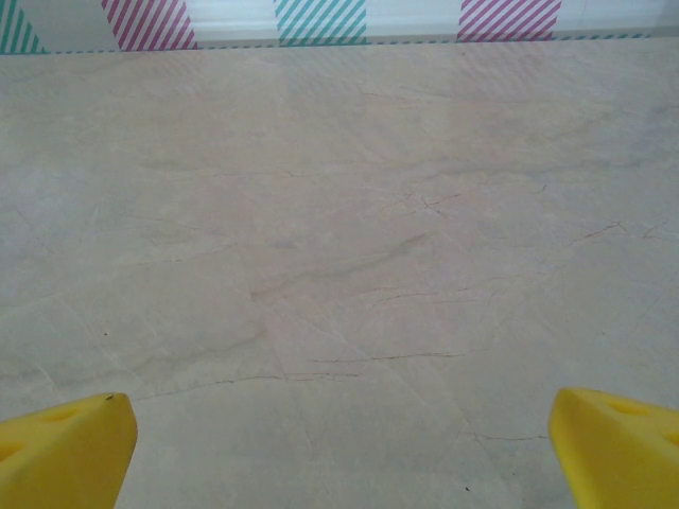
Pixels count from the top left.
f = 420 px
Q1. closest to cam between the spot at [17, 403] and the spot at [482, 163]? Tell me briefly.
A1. It's the spot at [17, 403].

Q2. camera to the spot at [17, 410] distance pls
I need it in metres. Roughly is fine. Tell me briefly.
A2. Looks like 0.17 metres.

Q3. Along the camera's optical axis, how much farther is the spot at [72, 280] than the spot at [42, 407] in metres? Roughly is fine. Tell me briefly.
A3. Around 0.05 metres, I think.

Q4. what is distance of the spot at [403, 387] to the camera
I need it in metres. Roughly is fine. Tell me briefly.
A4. It's about 0.17 metres away.

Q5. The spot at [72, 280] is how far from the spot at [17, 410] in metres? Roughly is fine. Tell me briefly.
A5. Around 0.07 metres, point to point.

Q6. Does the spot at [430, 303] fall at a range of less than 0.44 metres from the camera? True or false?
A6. true

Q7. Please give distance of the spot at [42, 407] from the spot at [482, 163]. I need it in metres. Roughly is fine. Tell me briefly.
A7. I get 0.26 metres.

